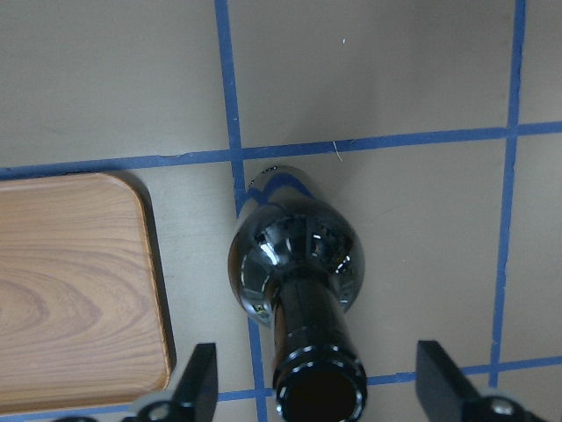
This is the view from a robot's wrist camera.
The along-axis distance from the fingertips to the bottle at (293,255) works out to 3.2 centimeters.
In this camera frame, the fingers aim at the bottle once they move up.
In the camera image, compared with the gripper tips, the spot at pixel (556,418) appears lower.
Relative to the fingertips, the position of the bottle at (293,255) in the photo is higher.
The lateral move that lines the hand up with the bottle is 0.8 centimeters left.
